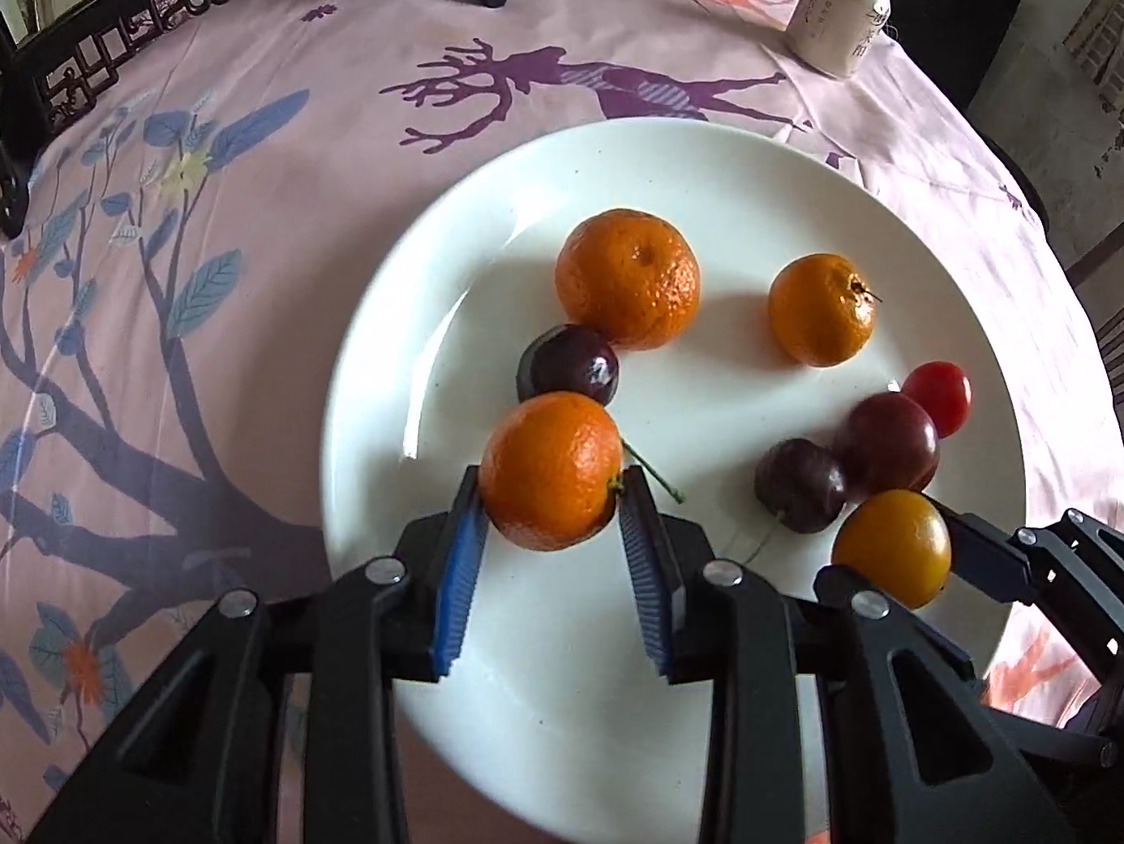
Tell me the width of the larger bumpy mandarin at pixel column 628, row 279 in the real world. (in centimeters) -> I'd estimate 4.6 cm.
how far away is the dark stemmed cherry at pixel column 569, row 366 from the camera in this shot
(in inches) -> Looks like 5.4 in.
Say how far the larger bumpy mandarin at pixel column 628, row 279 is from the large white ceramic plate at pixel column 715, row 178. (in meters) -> My estimate is 0.084 m.
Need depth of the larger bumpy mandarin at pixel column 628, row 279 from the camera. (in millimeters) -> About 140 mm.
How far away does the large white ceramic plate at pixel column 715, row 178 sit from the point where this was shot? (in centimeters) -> It's 18.9 cm away.
